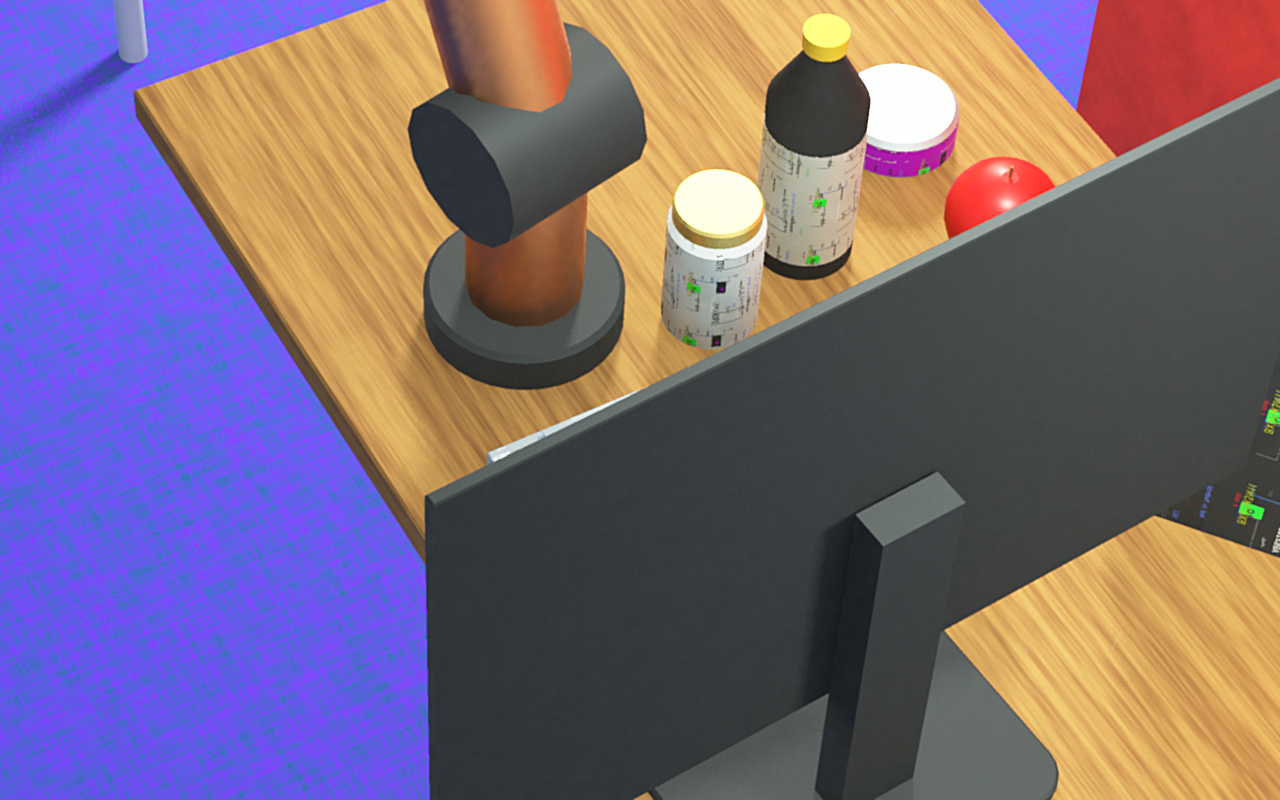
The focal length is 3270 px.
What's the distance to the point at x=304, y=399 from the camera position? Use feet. The point at x=304, y=399 sits about 9.8 feet away.
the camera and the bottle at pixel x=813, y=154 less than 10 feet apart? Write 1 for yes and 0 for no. 1
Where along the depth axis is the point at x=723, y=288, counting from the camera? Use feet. Roughly 7.0 feet from the viewpoint.
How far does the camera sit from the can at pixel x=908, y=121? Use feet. It's about 7.5 feet away.
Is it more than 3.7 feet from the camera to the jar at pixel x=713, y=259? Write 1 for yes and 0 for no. 1
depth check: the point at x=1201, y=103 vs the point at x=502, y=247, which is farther My answer is the point at x=1201, y=103.
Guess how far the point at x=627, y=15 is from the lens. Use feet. The point at x=627, y=15 sits about 7.8 feet away.
